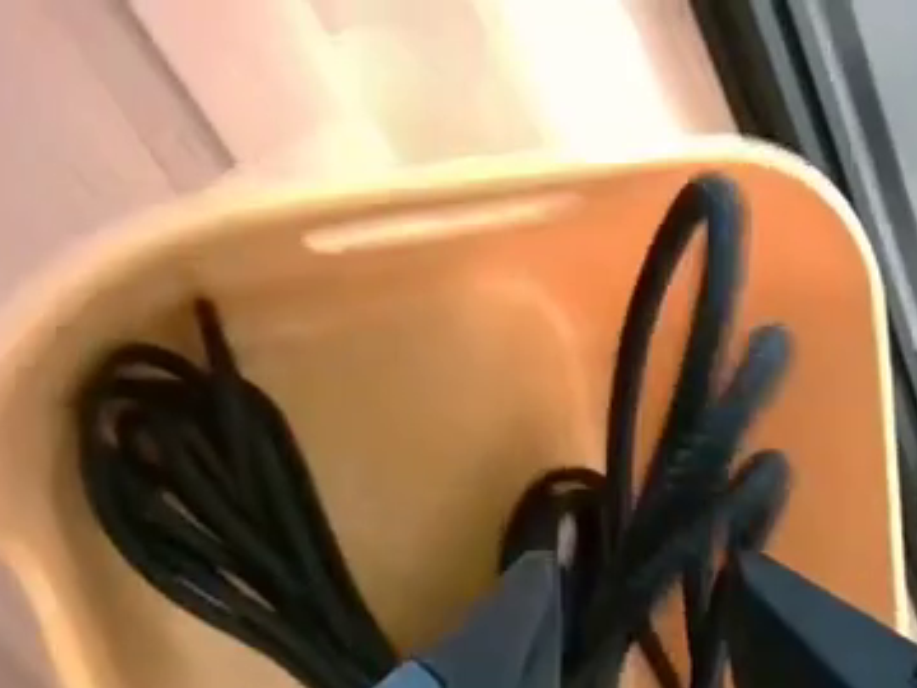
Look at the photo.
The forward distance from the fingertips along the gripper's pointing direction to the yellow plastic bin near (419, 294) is 85 millimeters.
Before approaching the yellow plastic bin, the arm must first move 46 millimeters left and 25 millimeters up.
